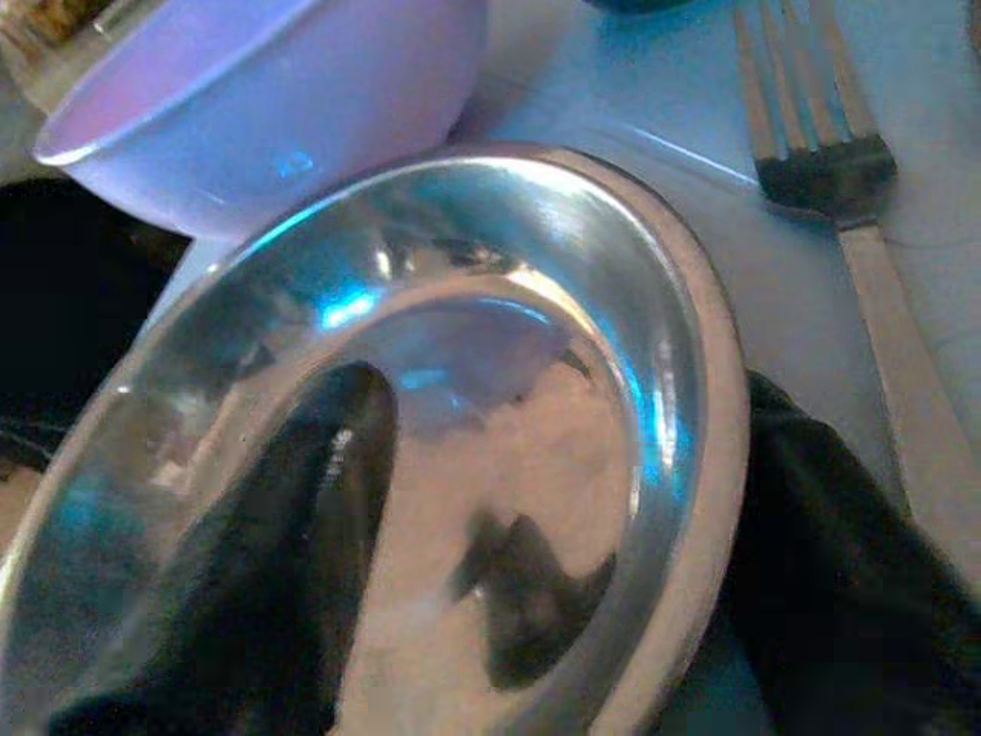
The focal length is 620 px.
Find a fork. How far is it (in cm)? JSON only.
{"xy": [833, 167], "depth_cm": 11.3}
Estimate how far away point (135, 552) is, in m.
0.145
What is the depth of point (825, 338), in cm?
9.9
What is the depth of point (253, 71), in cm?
13.1
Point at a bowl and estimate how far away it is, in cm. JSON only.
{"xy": [230, 108], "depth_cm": 13.2}
